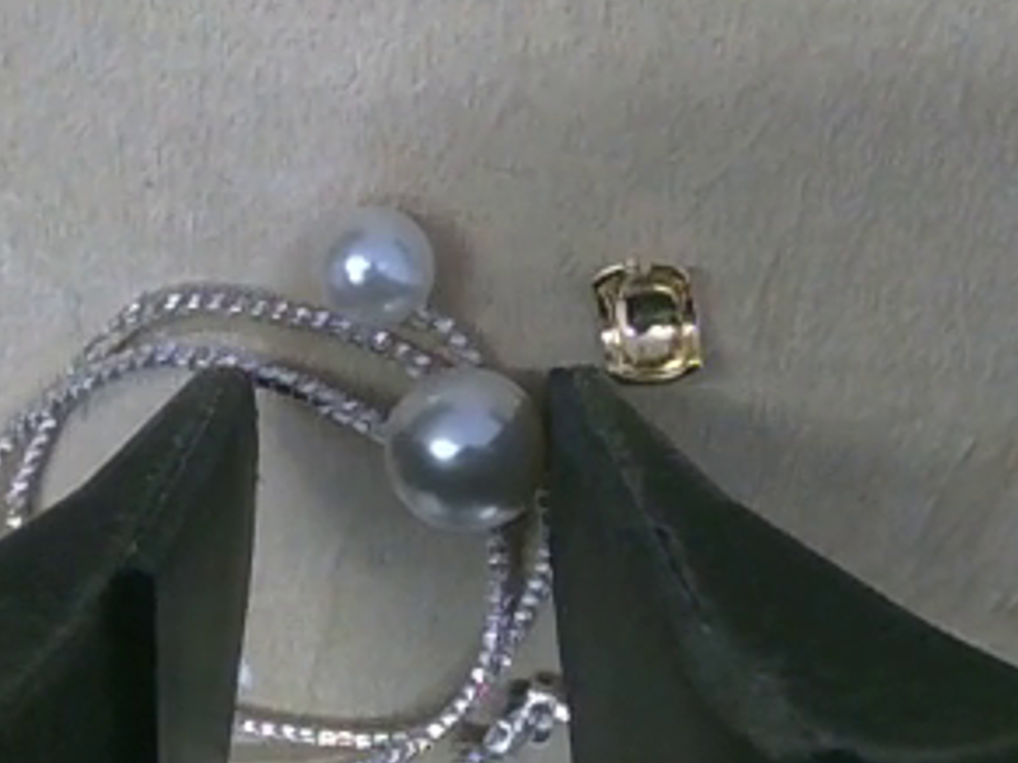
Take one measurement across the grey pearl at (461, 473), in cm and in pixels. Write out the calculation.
Actual size ≈ 1.7 cm
Edge pixels: (461, 369), (461, 530)
Apparent size = 530 - 369 = 161 px
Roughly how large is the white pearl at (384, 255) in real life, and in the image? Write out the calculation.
Actual size ≈ 1.1 cm
Edge pixels: (368, 319), (396, 210)
Apparent size = √((396 - 368)² + (319 - 210)²) = 113 px
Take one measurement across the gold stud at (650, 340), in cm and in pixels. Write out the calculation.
Actual size ≈ 1.2 cm
Edge pixels: (640, 264), (657, 382)
Apparent size = √((657 - 640)² + (382 - 264)²) = 119 px
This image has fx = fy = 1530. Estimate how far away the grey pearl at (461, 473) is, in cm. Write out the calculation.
Depth = focal length × actual size / apparent size = 1530 × 1.7 / 161 = 16.2 cm
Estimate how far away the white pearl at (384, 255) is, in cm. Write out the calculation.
Depth = focal length × actual size / apparent size = 1530 × 1.1 / 113 = 14.9 cm
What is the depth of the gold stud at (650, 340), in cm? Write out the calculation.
Depth = focal length × actual size / apparent size = 1530 × 1.2 / 119 = 15.4 cm
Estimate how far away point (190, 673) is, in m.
0.10
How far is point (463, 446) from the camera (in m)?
0.15
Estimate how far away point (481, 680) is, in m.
0.17
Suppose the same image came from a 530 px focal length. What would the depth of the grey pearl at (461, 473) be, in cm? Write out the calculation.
Depth = focal length × actual size / apparent size = 530 × 1.7 / 161 = 5.6 cm
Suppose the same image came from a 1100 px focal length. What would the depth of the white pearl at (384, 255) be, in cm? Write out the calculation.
Depth = focal length × actual size / apparent size = 1100 × 1.1 / 113 = 10.7 cm
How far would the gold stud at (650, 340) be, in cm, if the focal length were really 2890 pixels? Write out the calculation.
Depth = focal length × actual size / apparent size = 2890 × 1.2 / 119 = 29.1 cm
